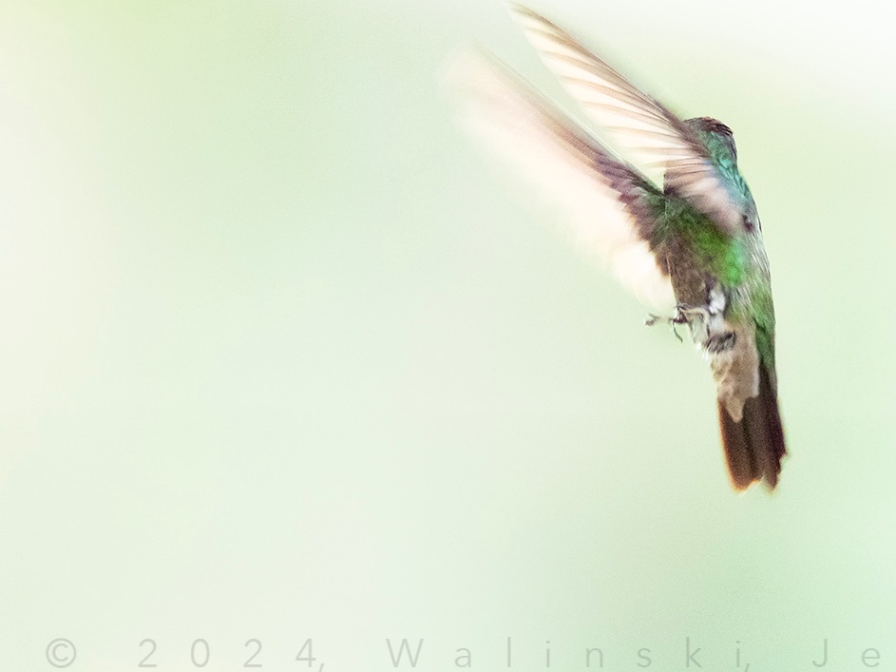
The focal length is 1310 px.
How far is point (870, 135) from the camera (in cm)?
29.6
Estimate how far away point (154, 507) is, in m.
0.264
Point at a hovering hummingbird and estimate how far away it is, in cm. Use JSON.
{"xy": [646, 215], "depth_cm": 24.1}
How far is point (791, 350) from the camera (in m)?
0.283
